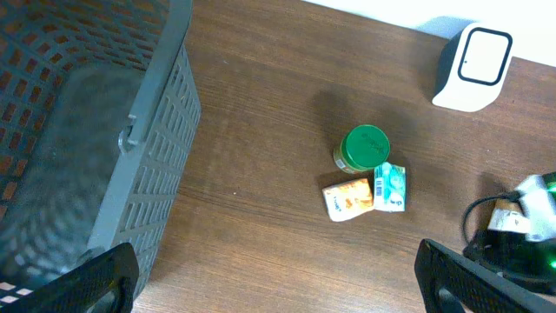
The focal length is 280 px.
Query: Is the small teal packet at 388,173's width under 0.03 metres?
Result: No.
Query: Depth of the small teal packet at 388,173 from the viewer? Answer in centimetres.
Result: About 45.8 centimetres.
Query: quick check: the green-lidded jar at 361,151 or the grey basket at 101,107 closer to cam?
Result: The green-lidded jar.
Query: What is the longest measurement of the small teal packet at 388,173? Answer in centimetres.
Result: About 7.7 centimetres.
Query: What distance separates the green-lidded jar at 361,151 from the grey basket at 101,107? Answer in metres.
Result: About 0.442 metres.
